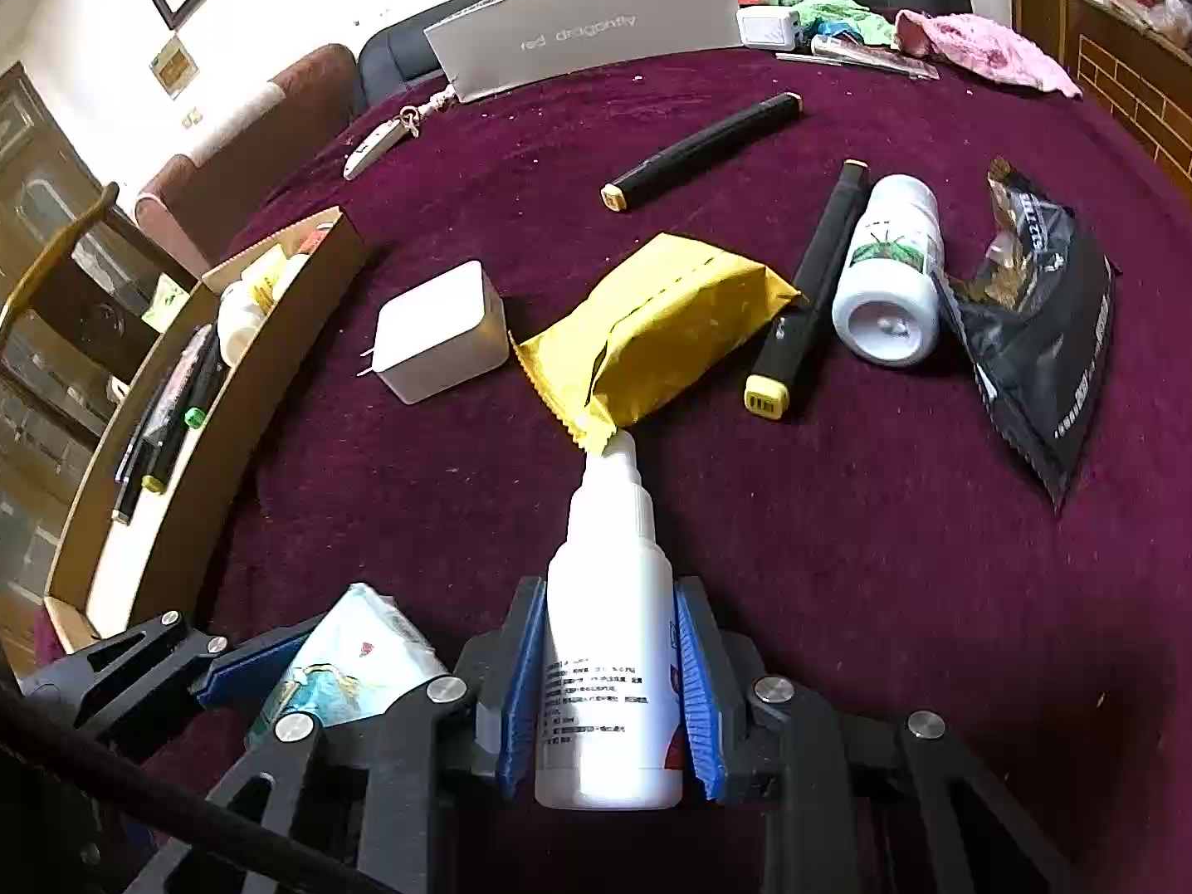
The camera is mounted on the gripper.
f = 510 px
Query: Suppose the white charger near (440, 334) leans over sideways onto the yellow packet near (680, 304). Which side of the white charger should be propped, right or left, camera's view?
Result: Right
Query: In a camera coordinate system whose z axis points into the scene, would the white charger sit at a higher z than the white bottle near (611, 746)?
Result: Yes
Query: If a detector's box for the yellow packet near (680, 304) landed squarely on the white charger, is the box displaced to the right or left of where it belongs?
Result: Left
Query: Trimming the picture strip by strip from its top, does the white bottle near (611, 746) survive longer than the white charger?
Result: Yes
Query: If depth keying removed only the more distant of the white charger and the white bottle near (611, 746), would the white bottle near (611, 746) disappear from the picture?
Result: No
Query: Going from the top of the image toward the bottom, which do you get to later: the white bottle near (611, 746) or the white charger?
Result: The white bottle
